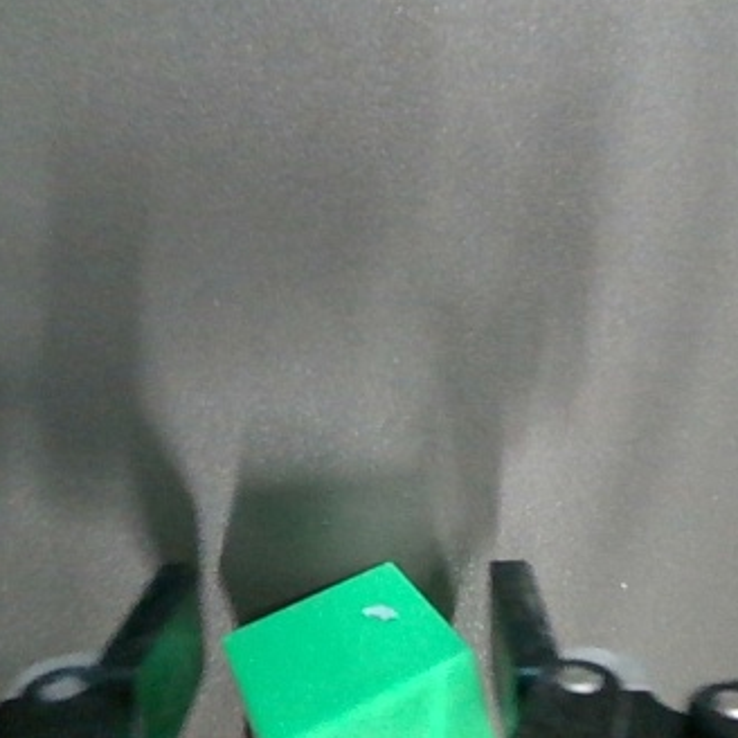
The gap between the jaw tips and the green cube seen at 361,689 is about 3.3 centimeters.
